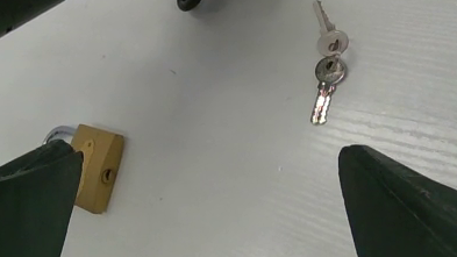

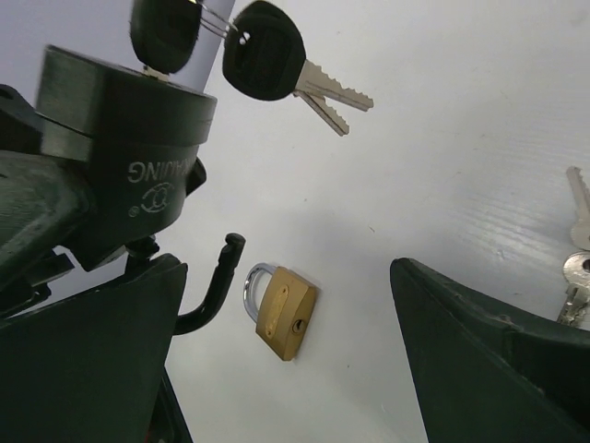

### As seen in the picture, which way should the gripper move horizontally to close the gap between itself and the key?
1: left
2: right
2

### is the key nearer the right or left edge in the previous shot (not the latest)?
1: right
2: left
1

